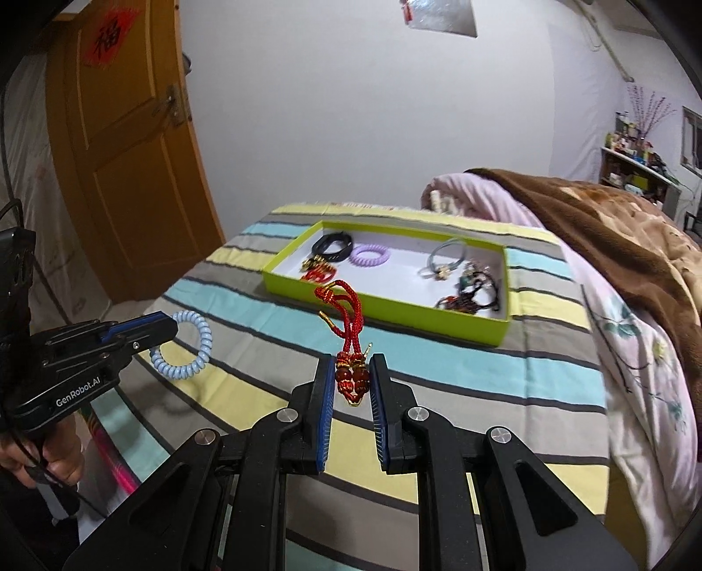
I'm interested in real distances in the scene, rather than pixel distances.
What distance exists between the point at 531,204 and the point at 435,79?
97.3cm

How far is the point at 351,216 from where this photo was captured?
49.4 centimetres

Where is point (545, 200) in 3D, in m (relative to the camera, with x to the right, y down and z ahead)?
(0.493, -0.238, 0.512)

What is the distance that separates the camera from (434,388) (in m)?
0.207

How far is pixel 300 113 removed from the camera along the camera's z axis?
3.477ft

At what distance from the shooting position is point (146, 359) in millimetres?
256

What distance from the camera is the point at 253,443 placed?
0.062m

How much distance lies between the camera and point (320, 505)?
0.141 meters

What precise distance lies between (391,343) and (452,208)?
549 mm

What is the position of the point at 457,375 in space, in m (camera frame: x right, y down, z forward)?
(0.095, 0.069, 0.213)

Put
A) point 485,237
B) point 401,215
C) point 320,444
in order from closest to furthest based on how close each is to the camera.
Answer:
point 320,444 → point 485,237 → point 401,215

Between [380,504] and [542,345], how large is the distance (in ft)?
0.681

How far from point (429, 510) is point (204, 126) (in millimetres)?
1513

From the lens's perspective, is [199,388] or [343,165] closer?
[199,388]

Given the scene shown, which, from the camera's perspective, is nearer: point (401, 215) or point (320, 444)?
point (320, 444)

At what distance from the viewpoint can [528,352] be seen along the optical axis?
214mm

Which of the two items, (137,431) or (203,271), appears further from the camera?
(203,271)

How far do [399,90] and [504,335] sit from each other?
130.9cm

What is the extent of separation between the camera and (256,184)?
1257 mm

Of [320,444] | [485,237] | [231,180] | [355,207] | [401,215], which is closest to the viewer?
[320,444]

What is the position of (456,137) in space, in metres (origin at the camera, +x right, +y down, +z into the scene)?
(0.577, -0.843, 1.182)

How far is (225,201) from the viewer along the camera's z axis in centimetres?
128.9

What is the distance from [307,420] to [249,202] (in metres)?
1.441
